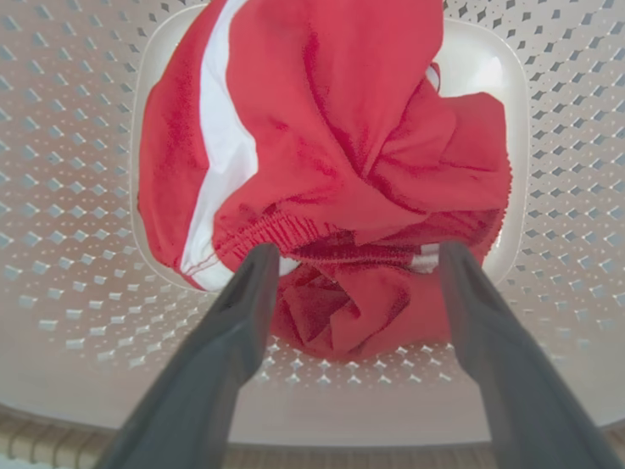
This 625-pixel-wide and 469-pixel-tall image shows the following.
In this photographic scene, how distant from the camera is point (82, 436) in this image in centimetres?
12.5

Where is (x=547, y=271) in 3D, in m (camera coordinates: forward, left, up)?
(0.219, -0.132, -0.021)

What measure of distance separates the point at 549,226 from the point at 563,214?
0.011 metres

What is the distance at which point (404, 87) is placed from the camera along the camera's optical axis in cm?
13.2

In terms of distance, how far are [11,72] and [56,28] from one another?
33mm

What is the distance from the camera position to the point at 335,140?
134mm

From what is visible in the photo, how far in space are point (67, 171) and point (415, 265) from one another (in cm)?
17.3

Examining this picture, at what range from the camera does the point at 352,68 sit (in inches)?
5.53

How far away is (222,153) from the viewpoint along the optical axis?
179 millimetres

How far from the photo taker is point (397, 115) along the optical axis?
0.429ft

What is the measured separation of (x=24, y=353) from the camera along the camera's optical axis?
0.157m

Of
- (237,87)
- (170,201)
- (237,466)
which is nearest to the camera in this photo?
(237,466)

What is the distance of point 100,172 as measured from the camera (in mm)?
238

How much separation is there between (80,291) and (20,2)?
12.5 cm

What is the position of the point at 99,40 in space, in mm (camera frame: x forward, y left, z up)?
(228, 110, 102)

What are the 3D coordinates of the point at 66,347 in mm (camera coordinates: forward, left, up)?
(171, 93, -43)

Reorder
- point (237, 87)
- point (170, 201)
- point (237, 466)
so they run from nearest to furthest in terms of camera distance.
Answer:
point (237, 466) < point (237, 87) < point (170, 201)

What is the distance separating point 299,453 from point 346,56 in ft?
0.421

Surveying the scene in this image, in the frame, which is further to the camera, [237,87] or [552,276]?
[552,276]

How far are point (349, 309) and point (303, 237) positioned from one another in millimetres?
38

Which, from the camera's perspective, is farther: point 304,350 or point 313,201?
point 304,350

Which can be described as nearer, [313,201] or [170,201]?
[313,201]

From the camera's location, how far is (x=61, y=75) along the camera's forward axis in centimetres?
20.9
